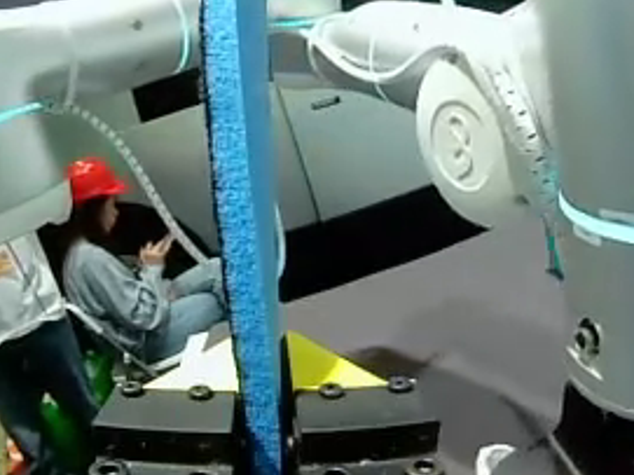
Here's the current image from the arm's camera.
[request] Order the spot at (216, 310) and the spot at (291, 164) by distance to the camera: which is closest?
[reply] the spot at (216, 310)
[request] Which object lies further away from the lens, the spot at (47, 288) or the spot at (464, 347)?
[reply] the spot at (47, 288)
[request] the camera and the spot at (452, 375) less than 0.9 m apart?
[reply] yep
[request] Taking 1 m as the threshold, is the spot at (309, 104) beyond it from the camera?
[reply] yep
